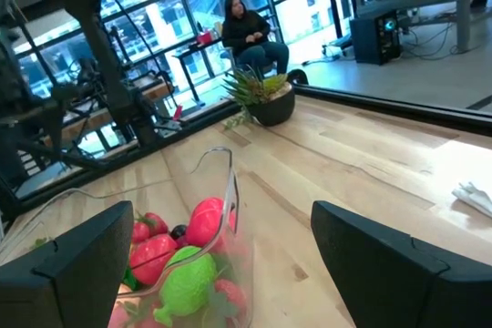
Is the separation between the strawberry @ (140, 235) and the tool tip below 50 cm? Yes or no?
yes
